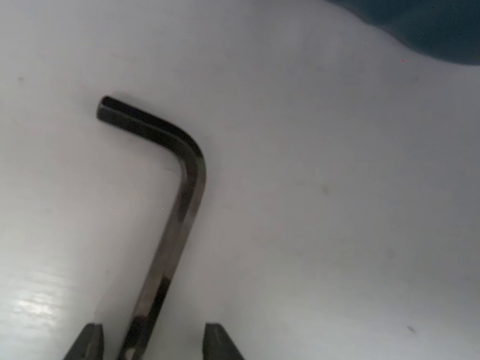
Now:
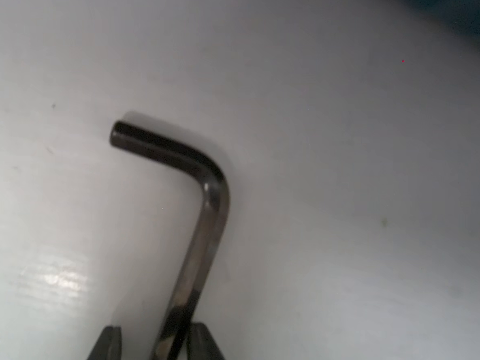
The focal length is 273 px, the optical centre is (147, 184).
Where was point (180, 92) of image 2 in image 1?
[161, 80]
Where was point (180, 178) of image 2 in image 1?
[160, 155]
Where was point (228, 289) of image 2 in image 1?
[205, 257]
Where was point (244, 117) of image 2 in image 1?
[215, 103]
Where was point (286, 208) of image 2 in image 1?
[253, 182]
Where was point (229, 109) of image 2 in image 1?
[201, 95]
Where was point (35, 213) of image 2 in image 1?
[29, 185]
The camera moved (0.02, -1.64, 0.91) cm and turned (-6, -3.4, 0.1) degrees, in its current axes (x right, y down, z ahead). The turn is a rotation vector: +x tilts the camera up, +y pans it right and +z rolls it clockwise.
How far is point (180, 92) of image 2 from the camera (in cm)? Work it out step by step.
Same point in image 1: (161, 80)
Lens distortion: small, but non-square pixels can throw off triangulation
Depth by eye ≈ 7.3 cm
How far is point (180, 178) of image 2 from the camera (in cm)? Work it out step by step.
Same point in image 1: (160, 155)
Lens distortion: small
Corrected for the turn = (160, 155) rotated by (6, 3.4, -0.1) degrees = (177, 125)
Shift in y = 125 - 178 = -53 px
Pixels from centre = 125 - 184 = -59 px
Depth = (focal length * move down - pixels from centre * move ahead) / shift = (273 * (-1.64) - (-59) * 0.91) / (-53) = (-447.72 - (-53.69)) / (-53) = -394.03 / (-53) = 7.4 cm
